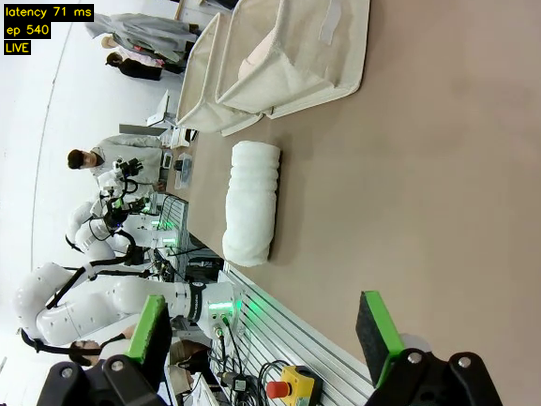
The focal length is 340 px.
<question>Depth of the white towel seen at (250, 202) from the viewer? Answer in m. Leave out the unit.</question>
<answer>0.55</answer>
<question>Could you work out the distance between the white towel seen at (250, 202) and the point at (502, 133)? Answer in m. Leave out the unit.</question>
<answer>0.39</answer>
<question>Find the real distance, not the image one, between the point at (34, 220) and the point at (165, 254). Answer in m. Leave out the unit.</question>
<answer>3.40</answer>
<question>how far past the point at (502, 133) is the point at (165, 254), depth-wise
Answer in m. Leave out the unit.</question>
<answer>1.94</answer>
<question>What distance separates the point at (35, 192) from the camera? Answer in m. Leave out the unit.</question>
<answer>4.19</answer>
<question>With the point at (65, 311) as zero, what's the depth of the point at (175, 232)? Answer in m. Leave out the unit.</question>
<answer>1.38</answer>
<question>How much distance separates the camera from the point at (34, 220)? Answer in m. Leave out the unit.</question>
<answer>4.16</answer>
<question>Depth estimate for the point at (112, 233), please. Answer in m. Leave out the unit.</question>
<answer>1.15</answer>
